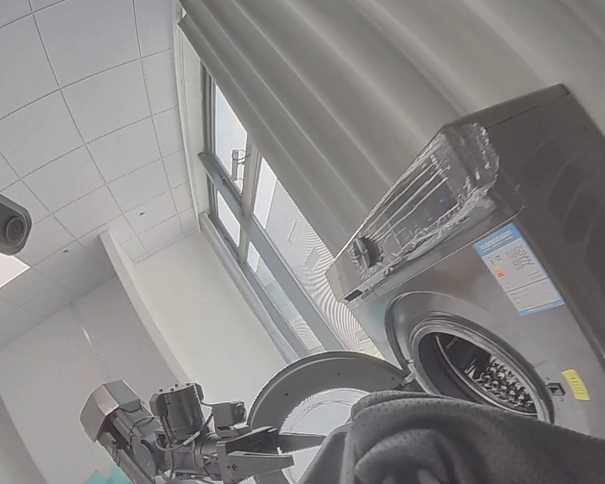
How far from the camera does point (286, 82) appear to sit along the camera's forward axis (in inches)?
49.34

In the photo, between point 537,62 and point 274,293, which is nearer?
point 537,62

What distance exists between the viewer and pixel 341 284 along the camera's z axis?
73.2cm

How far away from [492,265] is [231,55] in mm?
1652

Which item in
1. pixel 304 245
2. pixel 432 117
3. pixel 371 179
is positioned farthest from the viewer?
pixel 304 245

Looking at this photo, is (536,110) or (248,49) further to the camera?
(248,49)

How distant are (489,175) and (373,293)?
1.261 feet

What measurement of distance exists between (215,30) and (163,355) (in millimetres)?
2933

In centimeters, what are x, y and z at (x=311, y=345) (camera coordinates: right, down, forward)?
(9.0, 124.1, 371.0)

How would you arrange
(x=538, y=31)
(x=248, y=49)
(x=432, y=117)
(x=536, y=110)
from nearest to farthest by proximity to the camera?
(x=536, y=110) < (x=538, y=31) < (x=432, y=117) < (x=248, y=49)

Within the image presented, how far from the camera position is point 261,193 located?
2.841 m

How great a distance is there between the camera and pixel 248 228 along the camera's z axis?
10.755ft

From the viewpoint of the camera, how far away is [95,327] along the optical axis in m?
3.908

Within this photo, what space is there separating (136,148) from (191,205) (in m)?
1.386

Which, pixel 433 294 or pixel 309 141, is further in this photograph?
pixel 309 141

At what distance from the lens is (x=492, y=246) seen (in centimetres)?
31.8

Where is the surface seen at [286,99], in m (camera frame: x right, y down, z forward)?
(-0.078, -0.589, 1.271)

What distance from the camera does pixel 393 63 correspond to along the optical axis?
861 mm

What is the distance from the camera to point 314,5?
948 mm

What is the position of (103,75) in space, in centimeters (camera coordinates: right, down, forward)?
(-144.9, -116.7, 198.3)

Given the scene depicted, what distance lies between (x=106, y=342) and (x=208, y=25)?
3.954m

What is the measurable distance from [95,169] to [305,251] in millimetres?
2047

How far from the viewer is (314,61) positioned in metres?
1.064
